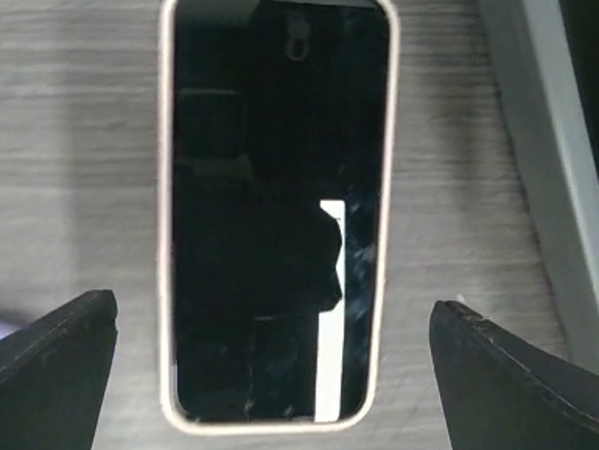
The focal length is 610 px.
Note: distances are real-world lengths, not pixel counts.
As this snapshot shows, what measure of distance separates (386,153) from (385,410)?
0.10 metres

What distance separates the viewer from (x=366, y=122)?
0.661 feet

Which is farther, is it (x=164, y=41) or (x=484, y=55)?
(x=484, y=55)

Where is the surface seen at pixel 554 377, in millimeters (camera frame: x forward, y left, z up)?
(94, -39, -23)

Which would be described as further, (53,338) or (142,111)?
(142,111)

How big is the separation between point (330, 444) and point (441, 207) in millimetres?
98

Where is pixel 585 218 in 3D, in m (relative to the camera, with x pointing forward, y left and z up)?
(0.161, -0.075, 0.002)

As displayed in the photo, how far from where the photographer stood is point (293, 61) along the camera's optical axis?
19.5cm

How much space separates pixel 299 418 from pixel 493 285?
0.09m

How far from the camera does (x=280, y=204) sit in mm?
201

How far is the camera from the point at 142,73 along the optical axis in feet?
0.65

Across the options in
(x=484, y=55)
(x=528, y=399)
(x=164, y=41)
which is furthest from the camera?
(x=484, y=55)

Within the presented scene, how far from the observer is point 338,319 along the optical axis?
0.21 m

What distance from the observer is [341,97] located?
199 mm

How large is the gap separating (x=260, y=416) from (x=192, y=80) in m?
0.12

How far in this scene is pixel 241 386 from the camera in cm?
20.8

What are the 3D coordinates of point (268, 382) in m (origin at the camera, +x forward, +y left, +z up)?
(0.209, 0.011, -0.054)

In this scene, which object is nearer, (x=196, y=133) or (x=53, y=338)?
(x=53, y=338)

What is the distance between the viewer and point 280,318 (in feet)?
0.68

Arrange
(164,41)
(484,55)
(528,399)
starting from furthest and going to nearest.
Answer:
(484,55), (164,41), (528,399)

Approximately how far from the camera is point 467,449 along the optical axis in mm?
121

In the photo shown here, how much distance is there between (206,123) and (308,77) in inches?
1.42
